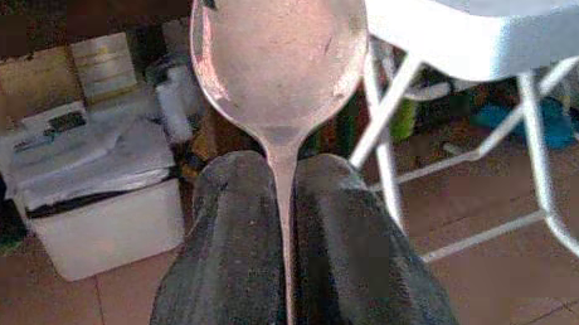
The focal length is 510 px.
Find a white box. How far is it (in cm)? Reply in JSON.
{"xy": [106, 234], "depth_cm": 106.5}
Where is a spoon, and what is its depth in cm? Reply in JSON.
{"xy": [280, 27], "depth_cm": 11.6}
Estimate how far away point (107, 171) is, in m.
1.010
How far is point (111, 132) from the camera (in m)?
1.081
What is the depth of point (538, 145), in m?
0.873
